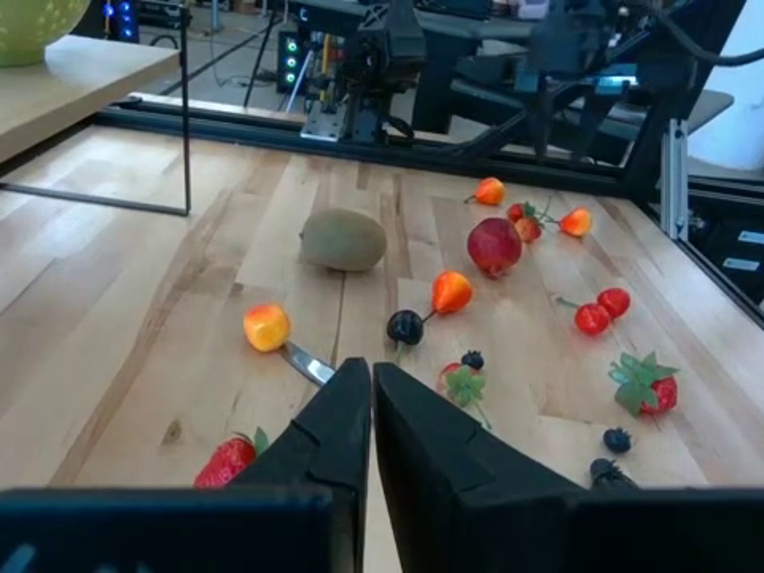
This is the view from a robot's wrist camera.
Operator: If a detector's box for the strawberry seen at (647, 392) landed squarely on the brown-green kiwi-like ball seen at (343, 236), is the box displaced to the left or right of where it belongs?
Robot: Left.
Operator: If the image is cropped to the columns between its left edge and the brown-green kiwi-like ball seen at (343, 236)'s center, is the red apple-like ball seen at (495, 241)'s center inside the crop?
Robot: No.
Operator: Suppose the image is rotated 180 degrees. Which of the strawberry seen at (647, 392) or the brown-green kiwi-like ball seen at (343, 236) would end up nearer the bottom edge?
Robot: The brown-green kiwi-like ball.
Operator: If the arm is centered on the red apple-like ball seen at (495, 241) and needs to be centered on the strawberry seen at (647, 392), does it move right or left in the camera view?
Robot: Right.
